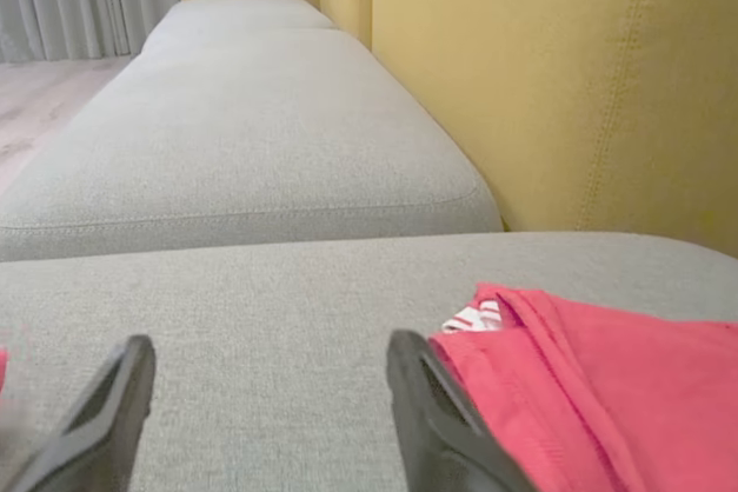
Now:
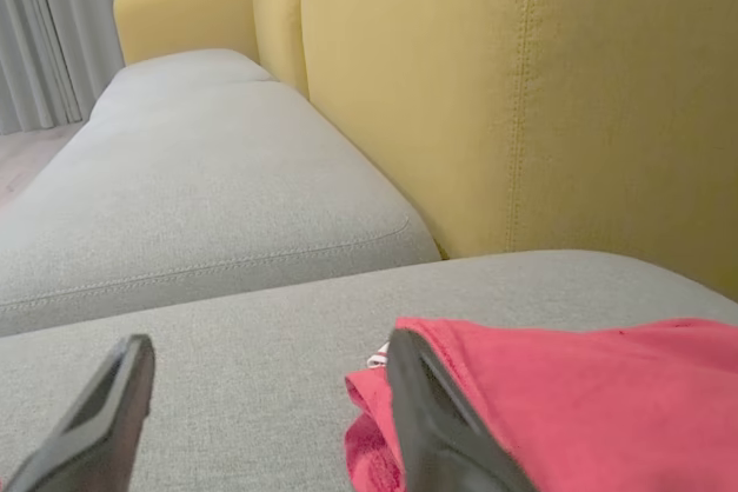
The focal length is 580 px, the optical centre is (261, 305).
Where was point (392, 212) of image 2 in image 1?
[459, 176]
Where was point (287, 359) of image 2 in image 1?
[354, 314]
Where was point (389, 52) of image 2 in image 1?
[473, 6]
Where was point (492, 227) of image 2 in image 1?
[566, 203]
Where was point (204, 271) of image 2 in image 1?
[258, 216]
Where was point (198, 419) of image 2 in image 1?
[260, 364]
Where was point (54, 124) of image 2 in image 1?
[102, 54]
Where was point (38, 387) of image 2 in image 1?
[92, 313]
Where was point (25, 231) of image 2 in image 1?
[76, 155]
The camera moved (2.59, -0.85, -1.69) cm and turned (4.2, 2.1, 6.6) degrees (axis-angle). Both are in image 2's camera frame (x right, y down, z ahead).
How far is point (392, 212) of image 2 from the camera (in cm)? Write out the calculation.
In image 1: (459, 176)
Lens distortion: small
Corrected for the turn = (459, 176) rotated by (-4.2, -2.1, -6.6) degrees = (420, 201)
Disparity in x = 420 - 392 = 28 px
Pixels from centre = 420 - 261 = 159 px
Depth = (focal length * move right - pixels from centre * move ahead) / disparity = (580 * 2.59 - 159 * (-1.69)) / 28 = (1502.2 - (-268.71)) / 28 = 1770.91 / 28 = 63.2 cm
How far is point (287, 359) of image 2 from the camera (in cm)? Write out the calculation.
In image 1: (354, 314)
Lens distortion: small
Corrected for the turn = (354, 314) rotated by (-4.2, -2.1, -6.6) degrees = (335, 347)
Disparity in x = 335 - 287 = 48 px
Pixels from centre = 335 - 261 = 74 px
Depth = (focal length * move right - pixels from centre * move ahead) / disparity = (580 * 2.59 - 74 * (-1.69)) / 48 = (1502.2 - (-125.06)) / 48 = 1627.26 / 48 = 33.9 cm
